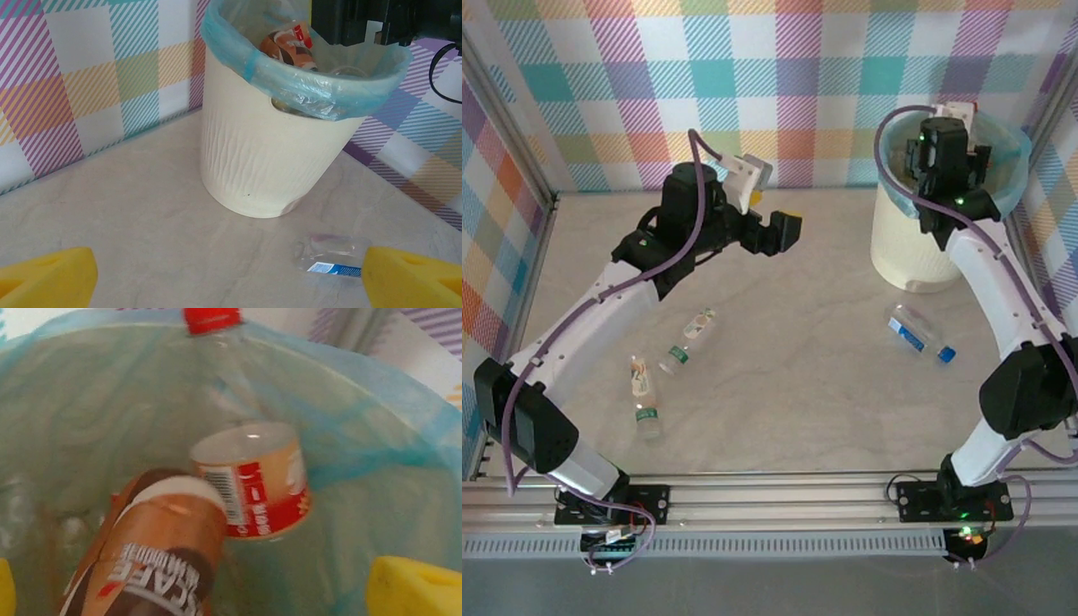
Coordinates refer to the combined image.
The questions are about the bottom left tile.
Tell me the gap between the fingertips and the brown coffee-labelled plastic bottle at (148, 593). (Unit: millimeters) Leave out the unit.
77

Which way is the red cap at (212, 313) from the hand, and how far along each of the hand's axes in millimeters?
right by 13 / up by 18 / forward by 160

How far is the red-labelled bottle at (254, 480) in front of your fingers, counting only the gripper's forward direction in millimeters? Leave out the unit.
121

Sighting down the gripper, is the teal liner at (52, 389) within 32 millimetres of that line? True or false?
false

